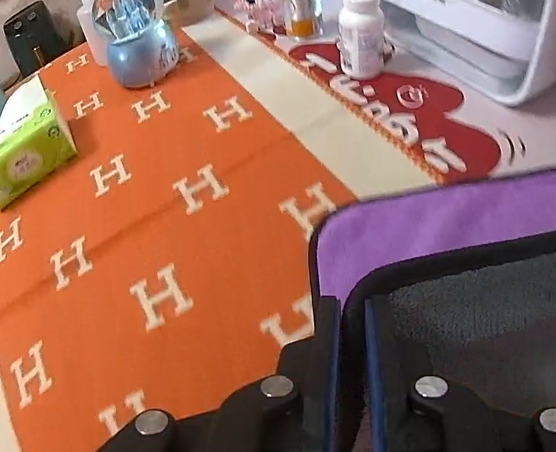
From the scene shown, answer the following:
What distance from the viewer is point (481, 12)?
1.039 ft

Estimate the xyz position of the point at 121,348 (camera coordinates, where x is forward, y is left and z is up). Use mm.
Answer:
(297, 128, -98)

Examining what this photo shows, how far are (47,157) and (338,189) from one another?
0.344 meters

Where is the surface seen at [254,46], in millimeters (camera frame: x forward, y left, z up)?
(525, 39, 249)

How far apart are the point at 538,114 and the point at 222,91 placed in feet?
1.232

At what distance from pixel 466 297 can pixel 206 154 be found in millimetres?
335

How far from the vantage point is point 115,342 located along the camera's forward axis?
301 millimetres

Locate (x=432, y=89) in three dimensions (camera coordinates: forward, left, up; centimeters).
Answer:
(41.7, -17.3, 15.6)

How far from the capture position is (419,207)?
1.040 feet

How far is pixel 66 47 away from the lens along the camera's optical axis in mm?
1552

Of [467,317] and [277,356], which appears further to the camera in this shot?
[277,356]

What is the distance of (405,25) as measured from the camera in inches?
17.46

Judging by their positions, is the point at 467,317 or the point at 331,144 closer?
the point at 467,317

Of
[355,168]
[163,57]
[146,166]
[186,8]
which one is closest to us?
[355,168]

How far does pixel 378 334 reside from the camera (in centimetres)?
9.5

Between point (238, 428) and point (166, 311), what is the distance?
0.848 feet

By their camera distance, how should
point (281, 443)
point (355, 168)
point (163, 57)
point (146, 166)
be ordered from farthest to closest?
point (163, 57) > point (146, 166) > point (355, 168) > point (281, 443)

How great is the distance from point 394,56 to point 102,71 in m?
0.447

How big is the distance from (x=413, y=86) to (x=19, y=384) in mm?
515

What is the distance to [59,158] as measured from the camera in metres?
0.434

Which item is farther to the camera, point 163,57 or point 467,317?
point 163,57

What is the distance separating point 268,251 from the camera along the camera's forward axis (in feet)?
1.073

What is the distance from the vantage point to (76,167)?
0.437 m
